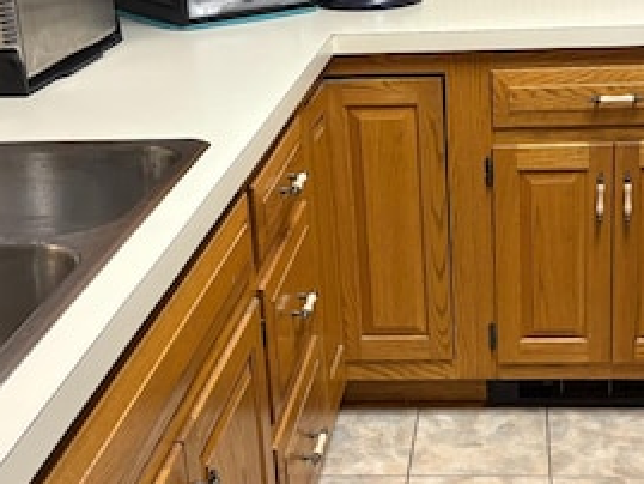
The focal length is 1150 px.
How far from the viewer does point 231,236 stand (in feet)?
5.24

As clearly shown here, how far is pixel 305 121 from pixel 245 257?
57 cm

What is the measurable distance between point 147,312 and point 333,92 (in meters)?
1.27

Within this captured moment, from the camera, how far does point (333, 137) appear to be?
2416mm

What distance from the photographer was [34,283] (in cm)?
129

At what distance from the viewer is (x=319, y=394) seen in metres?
2.29

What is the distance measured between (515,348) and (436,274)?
0.25 meters

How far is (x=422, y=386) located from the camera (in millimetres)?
2693

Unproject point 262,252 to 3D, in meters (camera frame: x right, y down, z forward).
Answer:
(-0.09, 0.02, 1.80)

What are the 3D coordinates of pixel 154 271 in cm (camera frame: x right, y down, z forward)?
(-17, 3, 121)

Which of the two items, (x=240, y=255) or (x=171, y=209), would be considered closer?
(x=171, y=209)

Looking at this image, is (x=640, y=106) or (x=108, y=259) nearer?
(x=108, y=259)

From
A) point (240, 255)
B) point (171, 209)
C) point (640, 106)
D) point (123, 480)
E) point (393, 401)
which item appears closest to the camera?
point (123, 480)

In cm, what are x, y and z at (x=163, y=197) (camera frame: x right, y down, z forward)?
(-19, -5, 139)

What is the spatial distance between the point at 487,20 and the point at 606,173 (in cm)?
41

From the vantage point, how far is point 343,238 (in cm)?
248

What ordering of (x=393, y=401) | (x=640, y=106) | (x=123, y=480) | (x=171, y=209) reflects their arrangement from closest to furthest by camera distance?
(x=123, y=480) → (x=171, y=209) → (x=640, y=106) → (x=393, y=401)

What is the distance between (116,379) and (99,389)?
0.11ft

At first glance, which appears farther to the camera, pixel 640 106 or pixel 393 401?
pixel 393 401

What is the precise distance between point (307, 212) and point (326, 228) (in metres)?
0.23

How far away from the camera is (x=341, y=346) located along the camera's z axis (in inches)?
101

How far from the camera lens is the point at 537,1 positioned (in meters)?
2.53

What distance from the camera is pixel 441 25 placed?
2.33 metres
